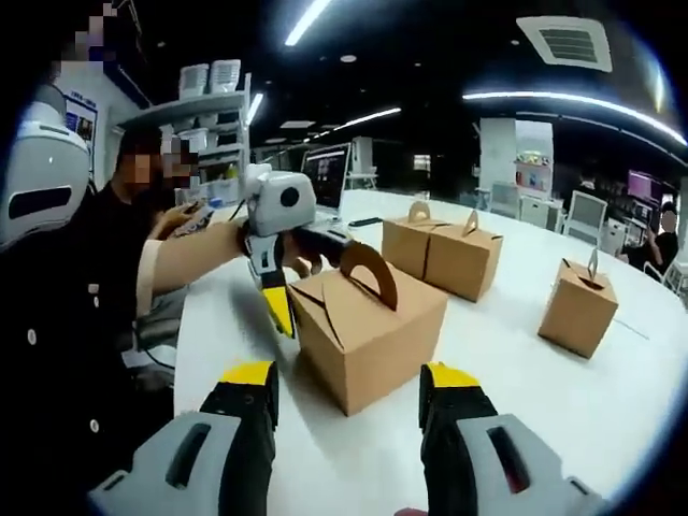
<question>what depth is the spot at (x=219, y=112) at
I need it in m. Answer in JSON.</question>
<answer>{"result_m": 1.903}</answer>
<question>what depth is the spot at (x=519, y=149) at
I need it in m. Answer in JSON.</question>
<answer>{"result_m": 2.711}</answer>
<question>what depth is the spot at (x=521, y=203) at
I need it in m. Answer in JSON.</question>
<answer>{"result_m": 2.301}</answer>
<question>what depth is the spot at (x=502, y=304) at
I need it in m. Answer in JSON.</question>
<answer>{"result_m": 0.276}</answer>
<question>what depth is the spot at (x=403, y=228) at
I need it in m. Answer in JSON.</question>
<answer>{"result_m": 0.362}</answer>
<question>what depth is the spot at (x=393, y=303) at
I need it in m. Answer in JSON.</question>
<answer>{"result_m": 0.153}</answer>
